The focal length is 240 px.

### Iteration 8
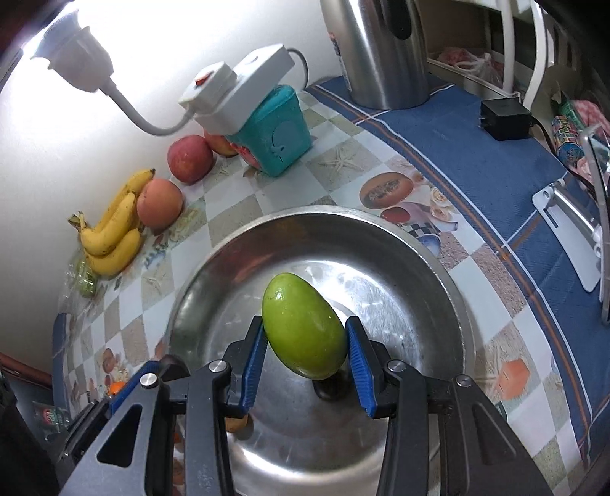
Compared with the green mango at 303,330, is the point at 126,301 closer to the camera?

no

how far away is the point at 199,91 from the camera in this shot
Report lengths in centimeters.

13.7 centimeters


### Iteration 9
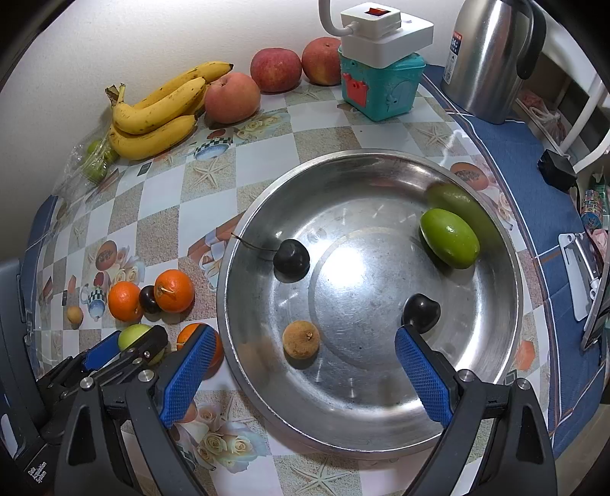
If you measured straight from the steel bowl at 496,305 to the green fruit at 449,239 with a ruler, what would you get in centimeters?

7.4 centimeters

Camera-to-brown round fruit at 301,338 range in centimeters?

15.1 centimeters

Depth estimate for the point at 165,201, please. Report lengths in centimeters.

23.1 centimeters

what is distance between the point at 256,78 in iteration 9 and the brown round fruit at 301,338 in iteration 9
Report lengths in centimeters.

33.1 centimeters

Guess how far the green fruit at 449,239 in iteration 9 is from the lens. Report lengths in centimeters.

15.2 centimeters


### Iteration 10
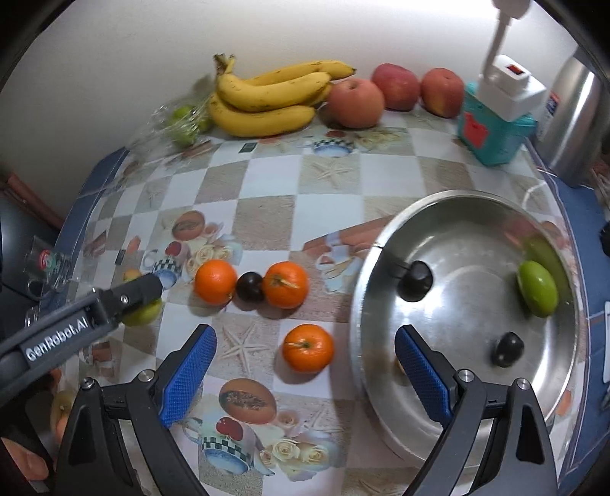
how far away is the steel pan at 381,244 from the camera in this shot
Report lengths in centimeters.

16.6 centimeters

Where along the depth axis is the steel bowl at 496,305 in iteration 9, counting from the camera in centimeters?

14.4 centimeters


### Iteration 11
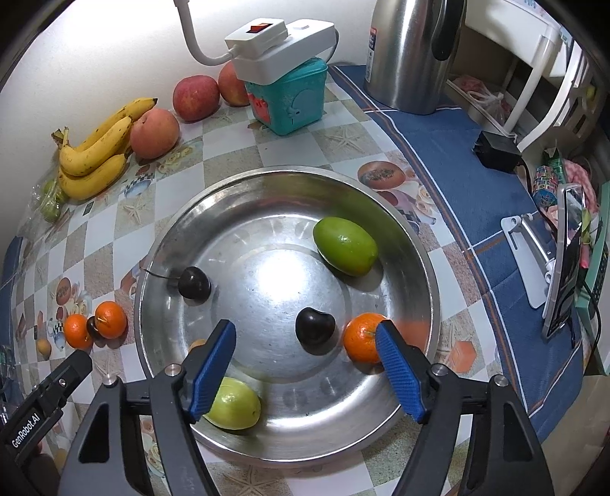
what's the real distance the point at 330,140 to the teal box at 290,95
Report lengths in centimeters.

7.3 centimeters

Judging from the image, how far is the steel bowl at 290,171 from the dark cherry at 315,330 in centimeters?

13.3 centimeters

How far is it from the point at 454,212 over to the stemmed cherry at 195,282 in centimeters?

26.3 centimeters

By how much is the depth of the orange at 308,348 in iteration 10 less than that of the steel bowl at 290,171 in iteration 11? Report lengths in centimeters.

3.9 centimeters

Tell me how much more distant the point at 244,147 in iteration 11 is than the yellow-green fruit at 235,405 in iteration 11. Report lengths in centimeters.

12.0 centimeters

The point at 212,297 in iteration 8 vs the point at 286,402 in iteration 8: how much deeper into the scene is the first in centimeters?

4.6 centimeters

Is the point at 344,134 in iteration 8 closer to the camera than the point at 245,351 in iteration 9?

no

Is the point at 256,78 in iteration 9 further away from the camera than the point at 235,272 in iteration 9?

yes

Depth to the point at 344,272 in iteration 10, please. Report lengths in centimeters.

19.8 centimeters

